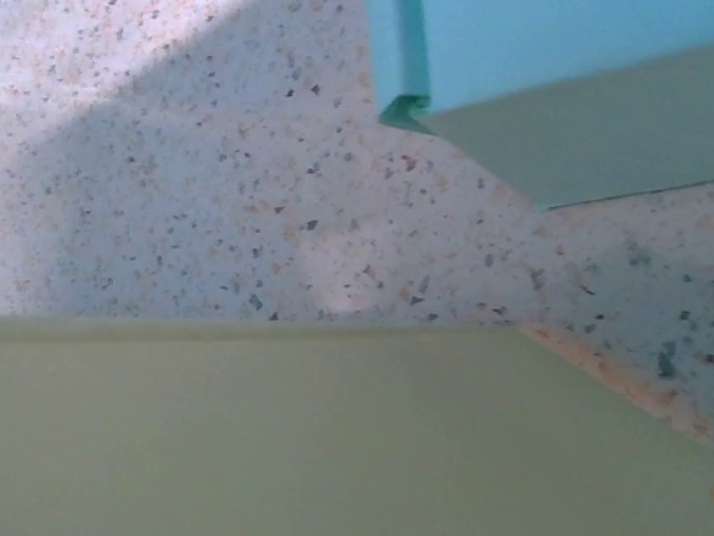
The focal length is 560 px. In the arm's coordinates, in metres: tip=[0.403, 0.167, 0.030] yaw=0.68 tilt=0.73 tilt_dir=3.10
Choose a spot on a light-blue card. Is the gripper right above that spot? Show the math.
Light-blue card: pixel (598, 7)
Going straight down, the gripper lands at: (478, 434)
Error right in the image ≈ 0.037 m
Error up in the image ≈ 0.057 m
Image right, in the arm's axes = (cos(yaw), sin(yaw)) = (cos(0.68), sin(0.68)) = (0.778, 0.629)
Image up, in the arm's axes = (-sin(yaw), cos(yaw)) = (-0.629, 0.778)
Move = error right × image right + error up × image up = 0.037 × (0.778, 0.629) + 0.057 × (-0.629, 0.778) = (-0.007, 0.068) m
New position = tip + move = (0.403, 0.167) + (-0.007, 0.068) = (0.396, 0.235) m
Length of the move = √((-0.007)² + 0.068²) = 0.068 m
Lined up (within 0.02 m)? 0.068 ≥ 0.02, so no
